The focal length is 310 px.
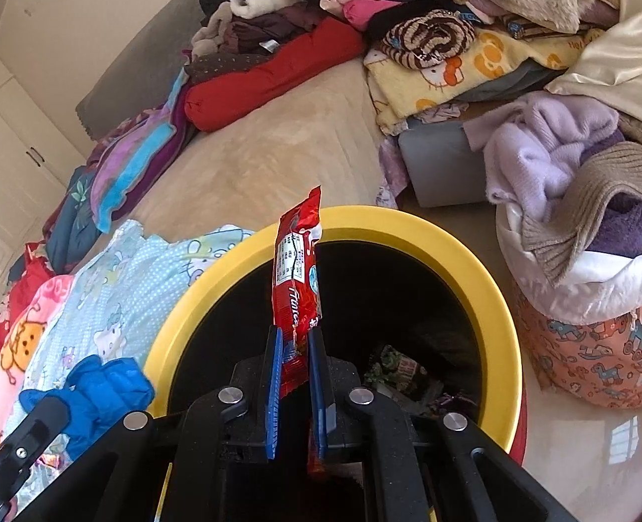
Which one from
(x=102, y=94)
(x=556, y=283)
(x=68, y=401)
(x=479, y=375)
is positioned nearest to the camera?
(x=68, y=401)

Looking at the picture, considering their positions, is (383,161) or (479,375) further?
(383,161)

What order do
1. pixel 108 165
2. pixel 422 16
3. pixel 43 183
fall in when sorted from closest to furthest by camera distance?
pixel 422 16, pixel 108 165, pixel 43 183

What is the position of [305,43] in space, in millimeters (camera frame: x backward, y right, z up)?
(-607, -25, 529)

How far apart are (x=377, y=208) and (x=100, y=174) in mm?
849

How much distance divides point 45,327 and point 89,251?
337 millimetres

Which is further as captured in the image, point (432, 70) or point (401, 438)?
point (432, 70)

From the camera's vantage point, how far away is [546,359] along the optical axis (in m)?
0.363

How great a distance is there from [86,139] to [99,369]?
3.055 metres

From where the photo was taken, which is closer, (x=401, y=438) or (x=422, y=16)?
(x=401, y=438)

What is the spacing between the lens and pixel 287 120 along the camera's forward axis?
1.733 feet

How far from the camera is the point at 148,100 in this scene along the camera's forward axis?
1385mm

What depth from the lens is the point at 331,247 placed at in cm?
25.0

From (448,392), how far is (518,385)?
206 mm

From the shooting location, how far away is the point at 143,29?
3.670ft

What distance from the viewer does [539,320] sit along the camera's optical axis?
0.344m

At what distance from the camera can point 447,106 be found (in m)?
0.603

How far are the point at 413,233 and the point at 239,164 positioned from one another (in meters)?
0.384

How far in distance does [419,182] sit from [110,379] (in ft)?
2.408

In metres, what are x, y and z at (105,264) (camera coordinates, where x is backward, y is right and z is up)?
(-0.532, -0.454, -0.009)

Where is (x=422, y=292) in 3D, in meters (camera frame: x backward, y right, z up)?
(-0.216, 0.075, -0.023)

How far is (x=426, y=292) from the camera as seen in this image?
0.690 ft

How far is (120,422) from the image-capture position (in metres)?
0.059
